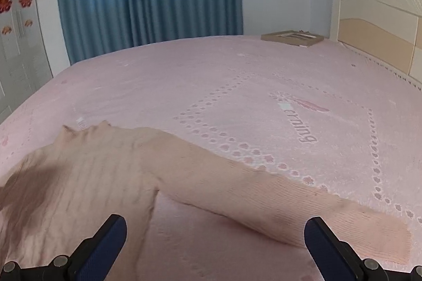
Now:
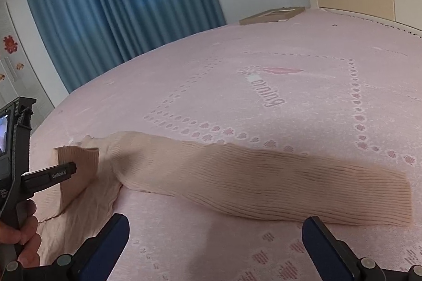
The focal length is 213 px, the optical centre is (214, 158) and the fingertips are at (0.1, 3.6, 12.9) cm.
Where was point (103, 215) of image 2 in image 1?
[136, 220]
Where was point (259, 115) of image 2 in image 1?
[295, 148]
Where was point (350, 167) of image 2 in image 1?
[368, 213]
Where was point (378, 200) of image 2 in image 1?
[386, 242]
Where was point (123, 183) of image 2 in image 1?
[161, 190]
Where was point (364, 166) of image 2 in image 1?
[378, 213]
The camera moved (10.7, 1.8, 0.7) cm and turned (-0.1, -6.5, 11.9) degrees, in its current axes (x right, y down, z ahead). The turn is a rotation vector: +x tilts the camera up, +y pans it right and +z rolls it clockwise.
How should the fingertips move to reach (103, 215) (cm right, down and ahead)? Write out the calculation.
In image 1: (136, 220)
Lens distortion: too large to triangulate
Estimated depth ≈ 25.6 cm
Right of the camera ≈ -15.3 cm
Down from the camera ≈ 7.9 cm
From the fingertips = (right, down, depth) - fingertips = (-15.3, 7.9, 25.6) - (0.1, 3.6, 12.9) = (-15.4, 4.3, 12.7) cm
Between the fingers? no
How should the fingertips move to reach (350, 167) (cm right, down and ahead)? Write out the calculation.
In image 1: (368, 213)
Lens distortion: too large to triangulate
Estimated depth ≈ 19.9 cm
Right of the camera ≈ 14.8 cm
Down from the camera ≈ 1.0 cm
From the fingertips = (right, down, depth) - fingertips = (14.8, 1.0, 19.9) - (0.1, 3.6, 12.9) = (14.7, -2.6, 7.0) cm
Between the fingers? no
